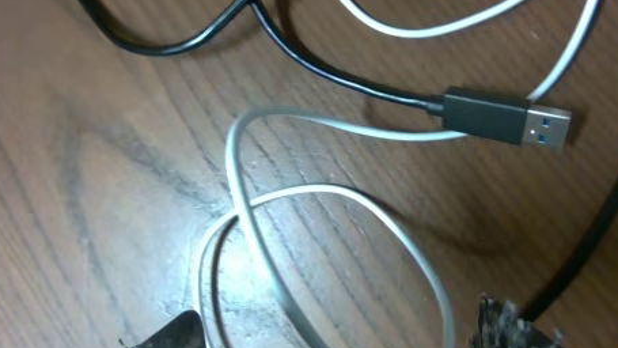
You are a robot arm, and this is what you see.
(1) Straight-line distance, point (314, 97) to point (186, 219)?
A. 1.8 inches
B. 2.9 inches
Solution: B
(2) Distance of point (314, 97) from the lens?
A. 6.8 inches
B. 3.5 inches
Solution: A
(3) Let me check the distance from point (156, 344) to point (118, 339).
A. 1.5 inches
B. 2.8 inches
C. 5.4 inches
D. 10.3 inches
Solution: C
(4) Would you say point (156, 344) or point (46, 127) is farther from the camera?
A. point (156, 344)
B. point (46, 127)
Solution: B
(5) How long would a straight line from point (303, 244) to point (46, 127) be?
A. 3.0 inches
B. 5.2 inches
Solution: B
(6) Compute the depth of point (118, 339) in camera coordinates.
A. 12.5 inches
B. 7.6 inches
Solution: B
(7) What's the camera depth reading for point (186, 219)?
A. 11.1 inches
B. 7.3 inches
Solution: B
(8) How far into the scene is point (303, 244), counting from the camera?
A. 15.9 inches
B. 6.8 inches
C. 4.4 inches
D. 10.4 inches
Solution: B
